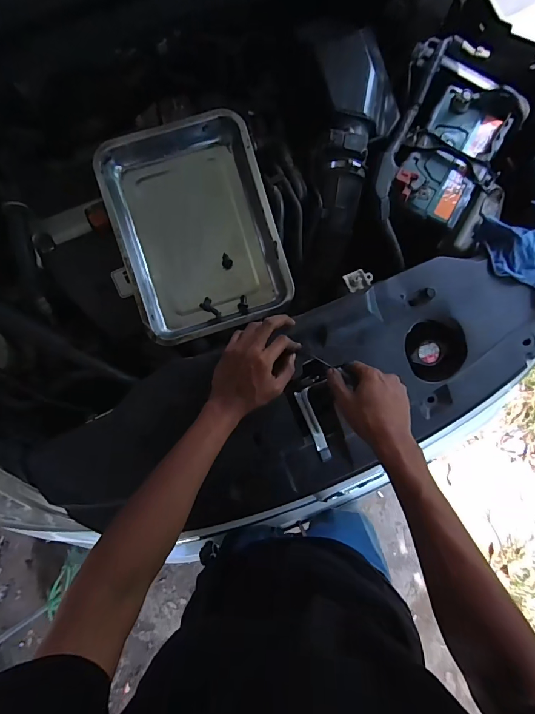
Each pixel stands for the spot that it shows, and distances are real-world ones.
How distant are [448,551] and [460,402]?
30.0 cm

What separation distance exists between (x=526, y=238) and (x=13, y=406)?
2.794ft

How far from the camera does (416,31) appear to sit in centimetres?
76.8

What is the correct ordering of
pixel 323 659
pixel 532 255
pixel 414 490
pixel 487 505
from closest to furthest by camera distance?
pixel 323 659
pixel 414 490
pixel 532 255
pixel 487 505

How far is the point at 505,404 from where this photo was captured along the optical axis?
5.191ft

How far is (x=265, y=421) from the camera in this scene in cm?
58.9

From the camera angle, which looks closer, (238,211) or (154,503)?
(154,503)

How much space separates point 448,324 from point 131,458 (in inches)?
21.89

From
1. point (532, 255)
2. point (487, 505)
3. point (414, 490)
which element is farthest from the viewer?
point (487, 505)

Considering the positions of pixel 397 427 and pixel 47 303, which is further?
pixel 47 303

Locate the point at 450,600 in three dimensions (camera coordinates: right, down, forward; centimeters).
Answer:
(19.2, 25.7, 37.6)

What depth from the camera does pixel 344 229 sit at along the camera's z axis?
2.310ft

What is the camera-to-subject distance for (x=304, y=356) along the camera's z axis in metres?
0.580

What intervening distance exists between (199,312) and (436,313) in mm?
408

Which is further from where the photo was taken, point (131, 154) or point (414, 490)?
point (131, 154)

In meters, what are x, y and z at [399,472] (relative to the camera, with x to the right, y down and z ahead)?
(0.156, 0.137, 0.430)

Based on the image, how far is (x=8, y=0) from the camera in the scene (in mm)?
488

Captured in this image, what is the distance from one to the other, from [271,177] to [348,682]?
726 millimetres

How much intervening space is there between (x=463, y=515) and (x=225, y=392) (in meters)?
1.478

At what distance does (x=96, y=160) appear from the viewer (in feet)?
1.993

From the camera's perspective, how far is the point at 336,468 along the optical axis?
604mm

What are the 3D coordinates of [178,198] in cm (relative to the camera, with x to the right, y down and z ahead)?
(-16.3, -28.5, 66.9)

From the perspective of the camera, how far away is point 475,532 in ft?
4.993
